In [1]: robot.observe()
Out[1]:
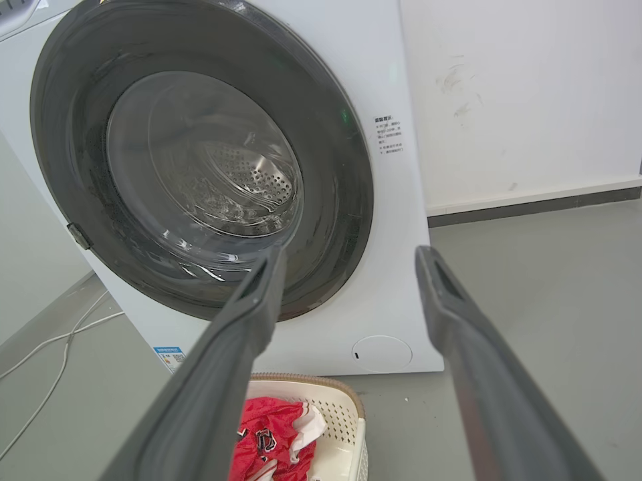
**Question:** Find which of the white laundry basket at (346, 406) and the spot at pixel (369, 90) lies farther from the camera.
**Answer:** The white laundry basket at (346, 406).

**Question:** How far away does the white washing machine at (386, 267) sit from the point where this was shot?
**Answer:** About 51.4 cm.

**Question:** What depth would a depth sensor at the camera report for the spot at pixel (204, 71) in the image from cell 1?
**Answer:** About 39.4 cm.

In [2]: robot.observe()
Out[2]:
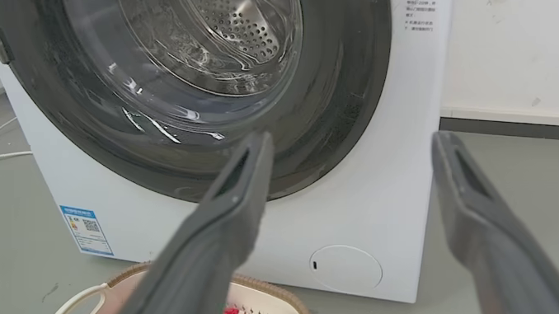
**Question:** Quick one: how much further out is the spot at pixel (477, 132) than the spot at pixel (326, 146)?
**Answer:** About 59.2 cm.

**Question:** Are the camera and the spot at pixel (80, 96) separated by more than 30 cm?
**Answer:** Yes.

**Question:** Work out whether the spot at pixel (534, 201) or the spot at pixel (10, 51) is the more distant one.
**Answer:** The spot at pixel (534, 201).

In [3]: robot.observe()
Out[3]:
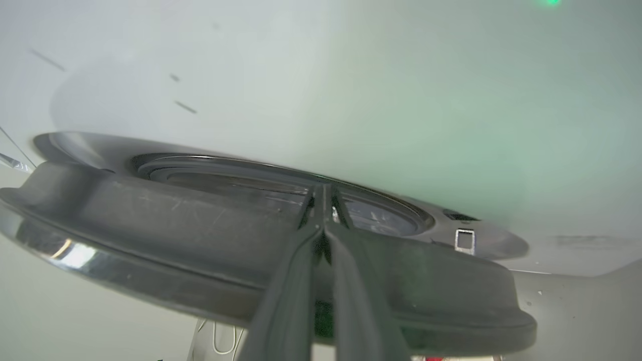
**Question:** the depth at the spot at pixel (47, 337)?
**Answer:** About 33.7 cm.

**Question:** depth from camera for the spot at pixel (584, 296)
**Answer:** About 43.0 cm.

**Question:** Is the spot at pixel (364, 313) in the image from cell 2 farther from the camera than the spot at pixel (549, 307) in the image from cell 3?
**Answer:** Yes.

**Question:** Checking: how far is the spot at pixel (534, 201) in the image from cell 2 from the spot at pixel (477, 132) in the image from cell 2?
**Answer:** About 28.1 cm.

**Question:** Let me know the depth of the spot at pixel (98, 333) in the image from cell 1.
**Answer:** About 113.0 cm.

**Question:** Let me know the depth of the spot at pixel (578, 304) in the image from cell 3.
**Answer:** About 43.2 cm.

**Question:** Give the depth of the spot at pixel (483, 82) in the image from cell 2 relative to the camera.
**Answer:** About 98.3 cm.

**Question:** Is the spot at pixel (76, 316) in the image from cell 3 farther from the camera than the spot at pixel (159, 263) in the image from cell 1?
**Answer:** No.

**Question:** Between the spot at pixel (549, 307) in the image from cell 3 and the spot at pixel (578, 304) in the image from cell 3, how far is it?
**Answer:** About 4.6 cm.

